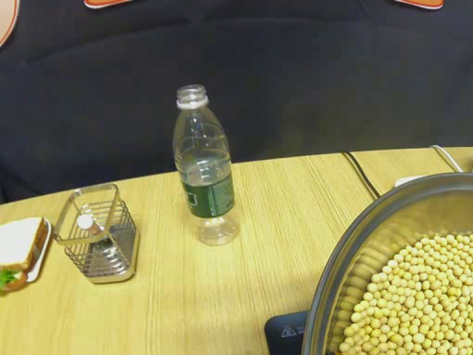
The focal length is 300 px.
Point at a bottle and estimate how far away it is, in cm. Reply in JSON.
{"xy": [198, 136], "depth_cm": 26.1}
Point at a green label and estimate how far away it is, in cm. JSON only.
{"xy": [211, 199], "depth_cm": 31.8}
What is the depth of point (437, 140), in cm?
57.4
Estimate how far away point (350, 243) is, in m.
0.15
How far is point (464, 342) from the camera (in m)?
0.16
